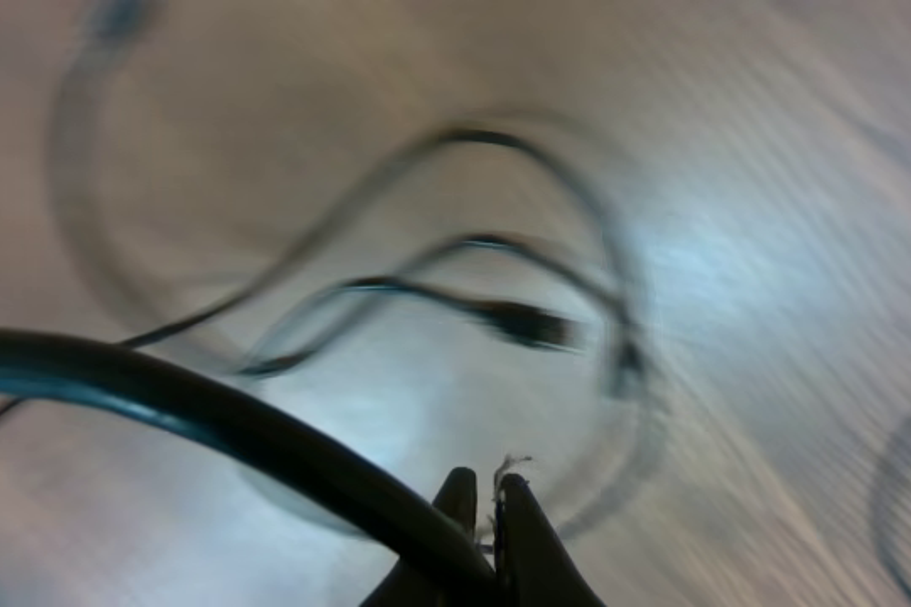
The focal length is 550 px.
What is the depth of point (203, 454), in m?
0.303
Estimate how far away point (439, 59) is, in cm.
23.7
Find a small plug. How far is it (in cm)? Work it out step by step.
Position in the image: (528, 326)
Endpoints: (475, 312), (573, 337)
Apparent span = √((573 − 475)² + (337 − 312)²) = 101 px
True span ≈ 4.8 cm
Distance from the camera = focal length × true span ÷ apparent span = 550 × 4.8 ÷ 101 = 26.1 cm
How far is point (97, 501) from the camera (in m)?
0.320
